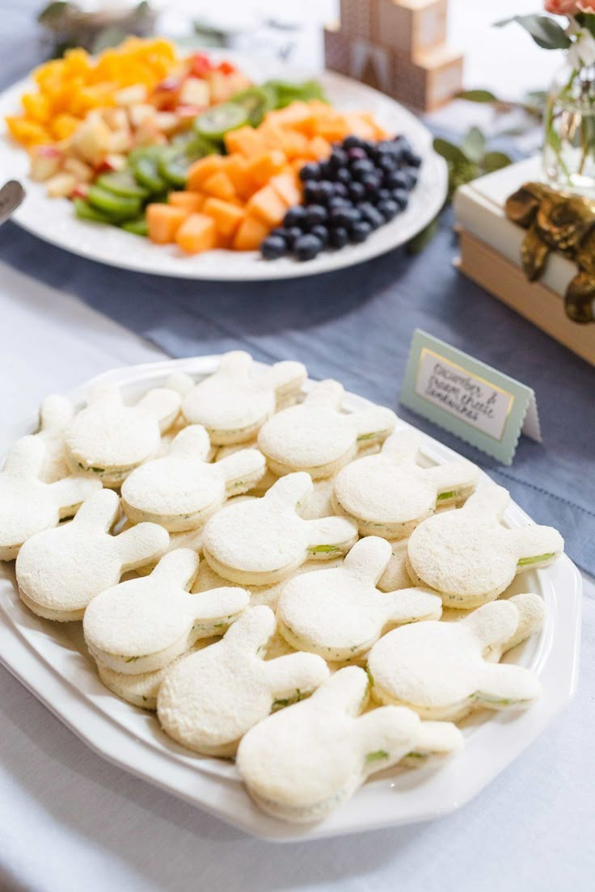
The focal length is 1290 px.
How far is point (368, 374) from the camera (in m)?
0.705
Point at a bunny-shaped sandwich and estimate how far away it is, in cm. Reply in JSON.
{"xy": [331, 748], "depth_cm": 46.9}
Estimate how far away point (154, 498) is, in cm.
55.1
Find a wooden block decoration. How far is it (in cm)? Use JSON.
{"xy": [428, 77], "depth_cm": 89.9}
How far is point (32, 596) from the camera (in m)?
0.521
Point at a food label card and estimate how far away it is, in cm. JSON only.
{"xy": [468, 397], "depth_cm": 63.3}
